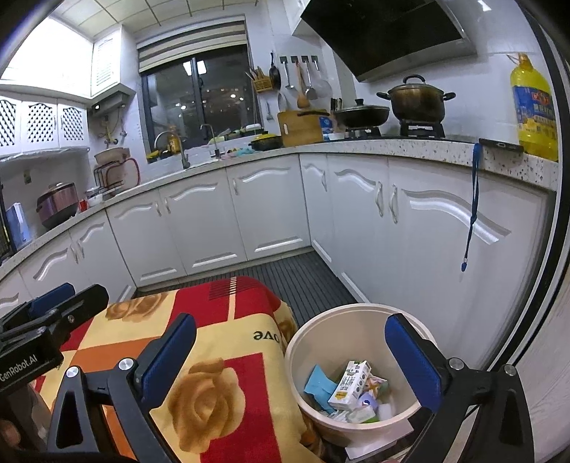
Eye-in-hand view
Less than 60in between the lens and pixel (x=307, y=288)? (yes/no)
Yes.
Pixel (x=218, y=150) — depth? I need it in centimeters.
169.0cm.
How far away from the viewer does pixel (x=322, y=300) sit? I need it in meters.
1.115m.
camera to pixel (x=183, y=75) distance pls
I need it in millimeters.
1605mm.
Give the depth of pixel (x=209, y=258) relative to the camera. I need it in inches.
59.2in.
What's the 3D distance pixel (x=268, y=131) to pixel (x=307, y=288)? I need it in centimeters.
136.0cm.
